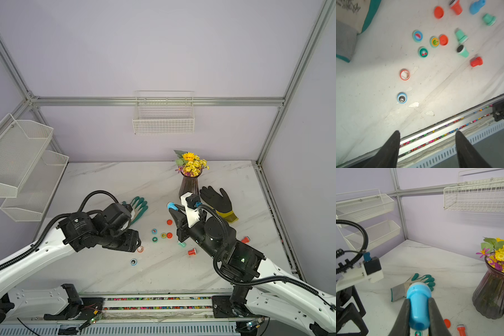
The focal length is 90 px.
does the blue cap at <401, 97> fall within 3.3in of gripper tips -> No.
